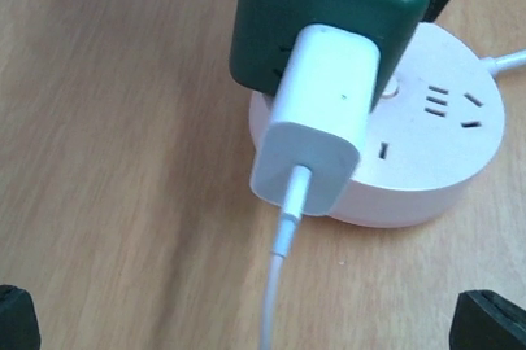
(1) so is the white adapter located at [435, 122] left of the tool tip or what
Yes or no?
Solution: No
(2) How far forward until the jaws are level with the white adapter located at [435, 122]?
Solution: In the pointing direction, the distance still to close between the jaws and the white adapter located at [435, 122] is 109 mm.
